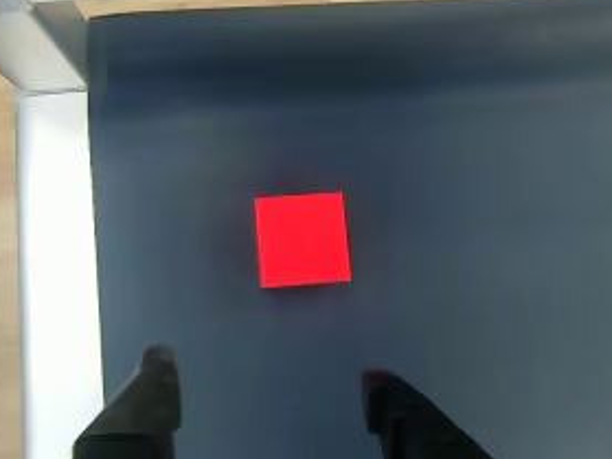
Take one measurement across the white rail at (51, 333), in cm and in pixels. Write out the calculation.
True size ≈ 3.0 cm
Edges: (22, 334), (99, 332)
Size in pixels = sqrt((99 - 22)^2 + (334 - 332)^2) = 77 px
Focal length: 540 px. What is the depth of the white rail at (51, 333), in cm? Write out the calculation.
Distance = focal length * true size / size in pixels = 540 * 3.0 / 77 = 21.0 cm
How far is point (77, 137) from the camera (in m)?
0.21
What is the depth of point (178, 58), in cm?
21.8
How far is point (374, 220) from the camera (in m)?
0.21
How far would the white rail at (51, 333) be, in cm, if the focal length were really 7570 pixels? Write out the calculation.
Distance = focal length * true size / size in pixels = 7570 * 3.0 / 77 = 294.9 cm
